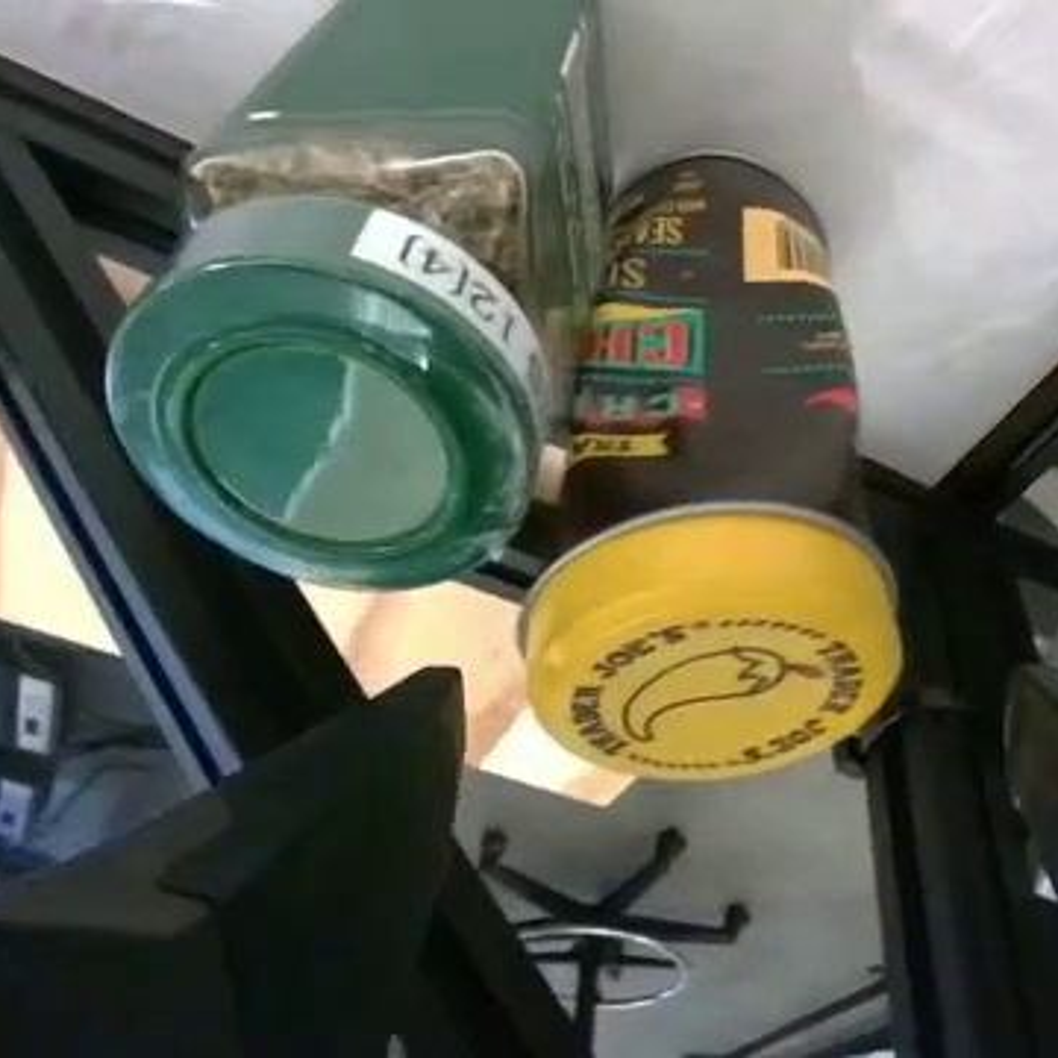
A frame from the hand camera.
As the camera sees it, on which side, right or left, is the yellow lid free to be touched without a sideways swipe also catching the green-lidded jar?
right
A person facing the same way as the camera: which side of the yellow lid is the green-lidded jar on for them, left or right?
left
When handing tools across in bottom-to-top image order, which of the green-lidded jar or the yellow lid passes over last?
the green-lidded jar
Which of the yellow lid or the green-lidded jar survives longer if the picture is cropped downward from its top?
the yellow lid
